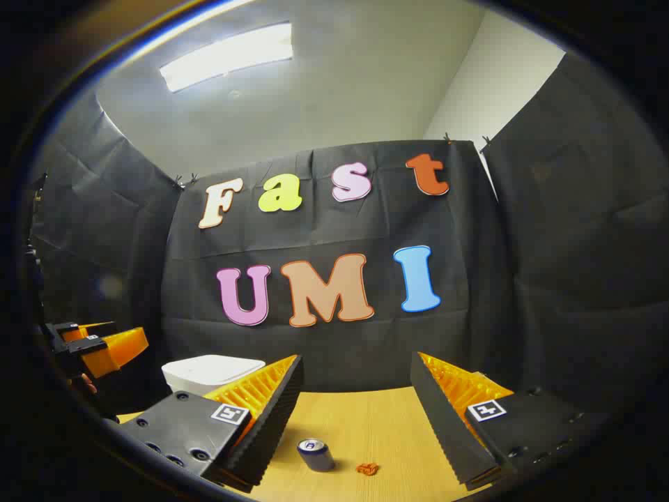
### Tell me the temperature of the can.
The photo can't show that.

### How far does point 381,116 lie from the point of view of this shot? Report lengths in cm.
199 cm

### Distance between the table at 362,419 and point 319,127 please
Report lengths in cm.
256 cm

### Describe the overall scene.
A wide fisheye view shows a wooden surface with a dark can, a small orange-brown item and a white object on the left, framed by black and orange gripper fingers. Behind it hangs black cloth with colourful letters reading "Fast UMI". A bright rectangular light shines from the ceiling.

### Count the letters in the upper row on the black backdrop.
Four letters.

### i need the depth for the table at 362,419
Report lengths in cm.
52 cm

